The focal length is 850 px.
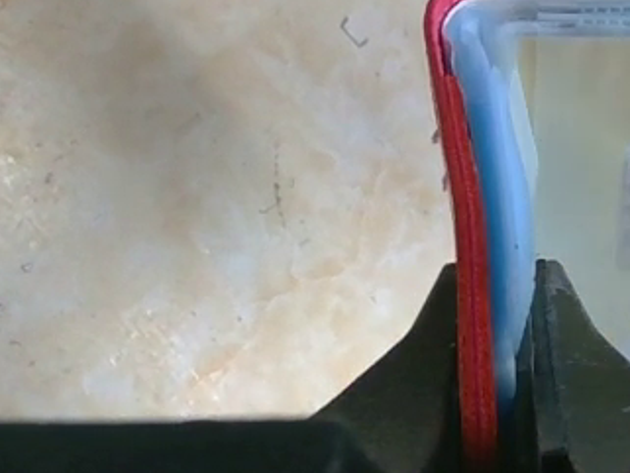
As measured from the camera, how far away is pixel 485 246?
11.0 cm

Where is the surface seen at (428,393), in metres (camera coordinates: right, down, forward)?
(0.013, 0.017, 0.094)

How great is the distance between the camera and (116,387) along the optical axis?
0.985 feet

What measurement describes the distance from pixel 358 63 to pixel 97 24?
113mm

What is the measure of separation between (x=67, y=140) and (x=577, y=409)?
0.796 ft

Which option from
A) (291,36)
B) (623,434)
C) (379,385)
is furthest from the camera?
(291,36)

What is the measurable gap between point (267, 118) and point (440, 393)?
259mm

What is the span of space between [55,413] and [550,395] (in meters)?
0.23

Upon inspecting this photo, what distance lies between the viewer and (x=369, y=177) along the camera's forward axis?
371 millimetres

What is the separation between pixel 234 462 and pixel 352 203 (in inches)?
12.86

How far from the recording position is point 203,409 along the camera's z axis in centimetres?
31.8

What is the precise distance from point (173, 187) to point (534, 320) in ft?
0.73

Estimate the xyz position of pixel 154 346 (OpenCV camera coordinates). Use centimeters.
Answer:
(-5.2, 3.6, 30.9)

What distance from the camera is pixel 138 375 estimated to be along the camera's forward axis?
305 millimetres

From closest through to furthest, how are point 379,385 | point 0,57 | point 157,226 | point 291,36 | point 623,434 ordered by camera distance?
point 623,434 < point 379,385 < point 0,57 < point 157,226 < point 291,36

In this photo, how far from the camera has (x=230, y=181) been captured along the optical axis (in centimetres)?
33.0

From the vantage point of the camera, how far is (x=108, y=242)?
302mm

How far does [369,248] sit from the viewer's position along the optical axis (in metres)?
0.37

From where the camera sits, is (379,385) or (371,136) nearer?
(379,385)

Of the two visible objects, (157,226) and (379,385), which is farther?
(157,226)

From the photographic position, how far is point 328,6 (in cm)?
36.5

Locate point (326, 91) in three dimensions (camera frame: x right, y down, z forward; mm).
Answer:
(6, -61, 361)
